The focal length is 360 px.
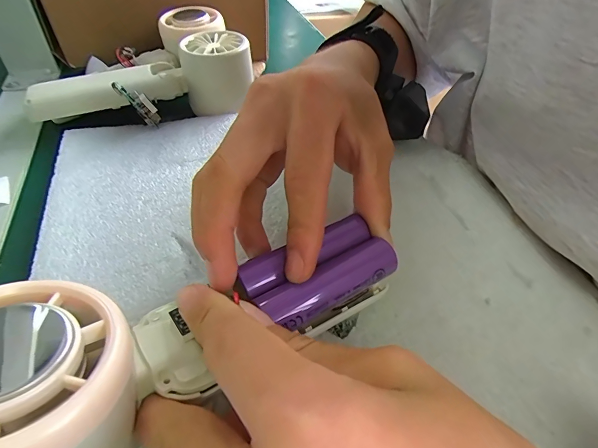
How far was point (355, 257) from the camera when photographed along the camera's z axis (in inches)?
6.10

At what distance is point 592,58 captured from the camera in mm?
147

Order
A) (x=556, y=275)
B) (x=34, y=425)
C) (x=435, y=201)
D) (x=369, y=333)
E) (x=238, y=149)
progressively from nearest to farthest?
(x=34, y=425) < (x=238, y=149) < (x=369, y=333) < (x=556, y=275) < (x=435, y=201)

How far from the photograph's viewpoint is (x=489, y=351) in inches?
6.41

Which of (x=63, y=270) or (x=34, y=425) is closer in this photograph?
(x=34, y=425)

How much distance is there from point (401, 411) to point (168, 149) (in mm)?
230

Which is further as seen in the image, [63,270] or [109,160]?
[109,160]

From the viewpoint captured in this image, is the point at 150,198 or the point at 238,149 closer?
the point at 238,149

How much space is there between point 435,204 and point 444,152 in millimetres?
60

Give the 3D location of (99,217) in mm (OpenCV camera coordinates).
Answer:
(-112, -3, 200)

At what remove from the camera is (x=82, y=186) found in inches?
8.54

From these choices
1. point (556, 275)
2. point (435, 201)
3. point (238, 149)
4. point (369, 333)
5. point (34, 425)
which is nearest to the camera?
point (34, 425)

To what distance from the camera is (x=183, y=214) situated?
209 millimetres

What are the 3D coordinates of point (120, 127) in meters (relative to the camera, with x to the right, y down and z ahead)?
(-0.132, -0.072, 0.264)

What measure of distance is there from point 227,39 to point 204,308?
0.781 feet

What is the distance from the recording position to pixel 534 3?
0.169m

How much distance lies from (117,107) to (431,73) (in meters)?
0.263

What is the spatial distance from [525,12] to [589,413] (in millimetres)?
185

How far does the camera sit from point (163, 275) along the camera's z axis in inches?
7.02

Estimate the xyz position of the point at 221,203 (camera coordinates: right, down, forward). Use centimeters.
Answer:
(-2.9, -0.8, 13.4)

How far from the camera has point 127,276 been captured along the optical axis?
0.575 ft

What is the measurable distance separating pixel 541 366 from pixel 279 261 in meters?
0.127

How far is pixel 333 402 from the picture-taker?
6.9 cm
